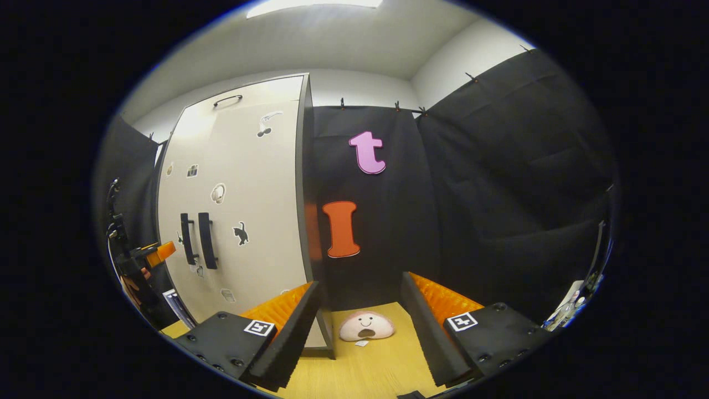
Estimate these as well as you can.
The estimated distance from the spot at (409,214) to the cabinet located at (244,193) is eighty centimetres.
The segment joining the pink round smiley plush toy located at (366,326) and the spot at (298,165) has a length of sixty-six centimetres.
The camera is separated from the cabinet located at (244,193) by thirty-six centimetres.
The vector from the spot at (271,116) to the spot at (377,280) has a length of ninety-five centimetres.
With the pink round smiley plush toy located at (366,326) set to zero depth, the spot at (409,214) sits at forty-two centimetres.
